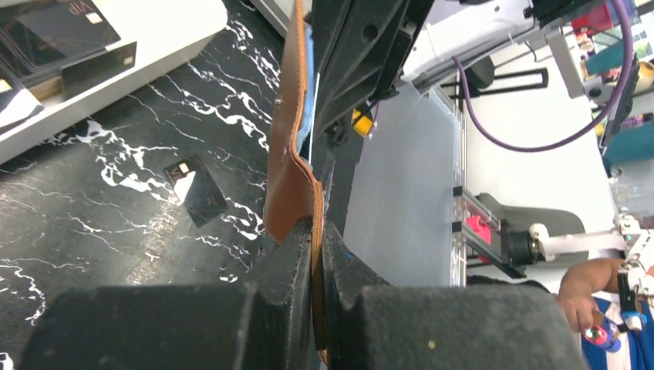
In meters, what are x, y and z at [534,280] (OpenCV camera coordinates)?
(0.698, 0.304, 1.080)

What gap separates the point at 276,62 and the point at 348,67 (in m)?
0.42

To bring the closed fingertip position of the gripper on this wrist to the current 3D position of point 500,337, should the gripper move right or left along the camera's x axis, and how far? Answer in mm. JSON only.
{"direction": "right", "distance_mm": 19}

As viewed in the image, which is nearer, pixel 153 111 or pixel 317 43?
pixel 317 43

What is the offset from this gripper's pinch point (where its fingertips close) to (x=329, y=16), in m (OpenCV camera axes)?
(0.007, -0.110, 0.029)

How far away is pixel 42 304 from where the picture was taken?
0.30 m

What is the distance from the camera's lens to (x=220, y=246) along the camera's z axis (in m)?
0.43

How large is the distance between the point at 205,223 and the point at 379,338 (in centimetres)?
42.3

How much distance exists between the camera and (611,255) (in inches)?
33.24

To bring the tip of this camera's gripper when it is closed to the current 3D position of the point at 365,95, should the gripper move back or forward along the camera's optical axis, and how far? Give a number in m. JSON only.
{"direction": "forward", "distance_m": 0.082}

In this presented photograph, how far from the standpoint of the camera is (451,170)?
3.125ft

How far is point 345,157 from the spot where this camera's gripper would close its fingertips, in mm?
500

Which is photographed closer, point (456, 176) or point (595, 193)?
point (456, 176)

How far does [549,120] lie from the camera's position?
220.2 centimetres

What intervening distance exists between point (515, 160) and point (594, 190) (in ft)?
1.56

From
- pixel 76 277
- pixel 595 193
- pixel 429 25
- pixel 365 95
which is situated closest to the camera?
pixel 365 95

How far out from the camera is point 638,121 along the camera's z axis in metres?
2.20

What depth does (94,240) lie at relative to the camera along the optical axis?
33.8cm

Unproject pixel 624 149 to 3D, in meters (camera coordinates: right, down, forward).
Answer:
(1.938, -0.244, 2.102)

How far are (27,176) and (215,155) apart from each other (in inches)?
7.82

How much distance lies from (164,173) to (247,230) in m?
0.13

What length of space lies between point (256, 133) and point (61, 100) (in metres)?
0.24

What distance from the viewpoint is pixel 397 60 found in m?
0.22

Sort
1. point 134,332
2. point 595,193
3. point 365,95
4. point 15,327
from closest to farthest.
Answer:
point 134,332 → point 365,95 → point 15,327 → point 595,193

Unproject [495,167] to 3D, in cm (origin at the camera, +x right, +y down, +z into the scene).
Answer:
(125.3, -14.7, 237.8)

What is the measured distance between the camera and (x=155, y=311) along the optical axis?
32mm

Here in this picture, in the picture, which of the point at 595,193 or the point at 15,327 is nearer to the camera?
the point at 15,327
